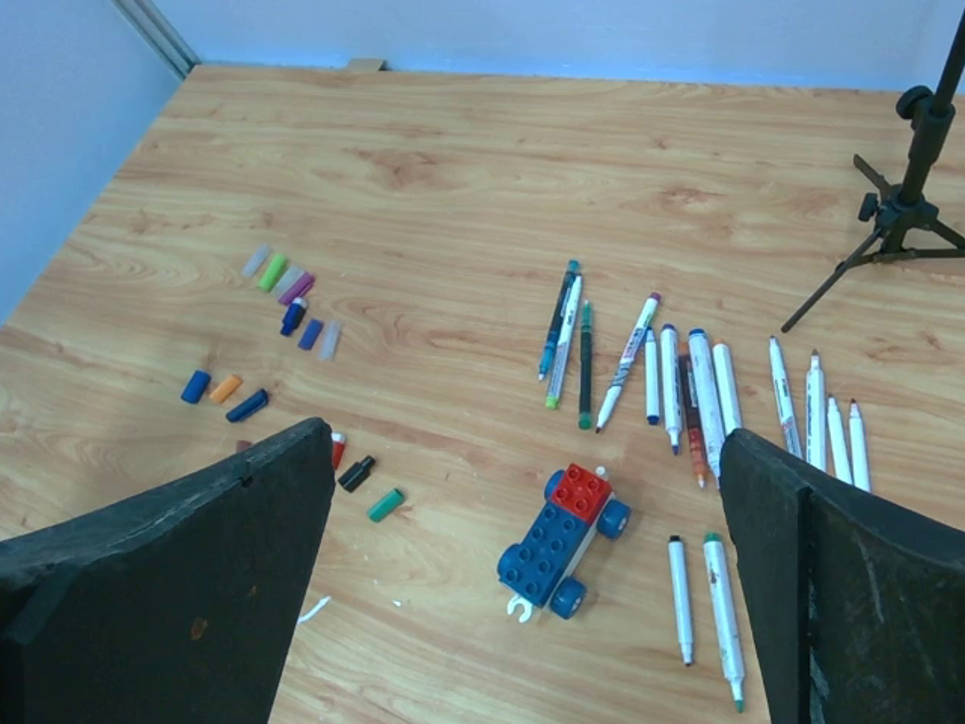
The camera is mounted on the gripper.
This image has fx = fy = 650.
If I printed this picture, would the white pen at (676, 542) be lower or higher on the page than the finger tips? lower
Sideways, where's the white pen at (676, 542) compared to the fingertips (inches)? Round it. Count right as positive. 4
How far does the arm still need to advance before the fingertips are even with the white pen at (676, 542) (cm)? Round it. 11
